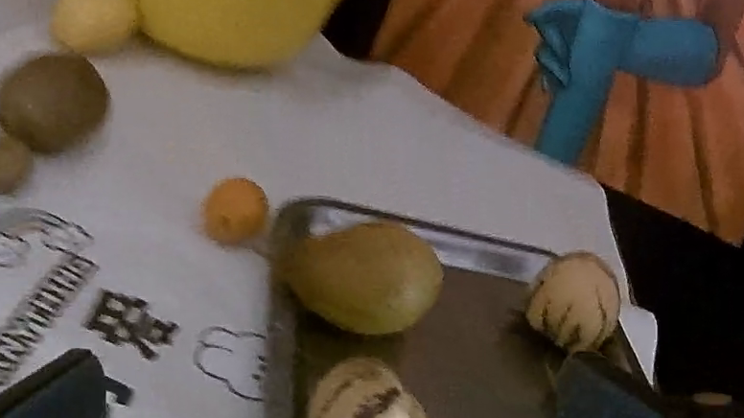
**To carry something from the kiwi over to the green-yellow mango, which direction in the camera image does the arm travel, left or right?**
right

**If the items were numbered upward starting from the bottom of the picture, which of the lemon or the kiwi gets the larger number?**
the lemon

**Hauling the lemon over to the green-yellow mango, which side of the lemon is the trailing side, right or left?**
left

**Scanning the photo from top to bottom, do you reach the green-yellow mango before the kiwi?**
no

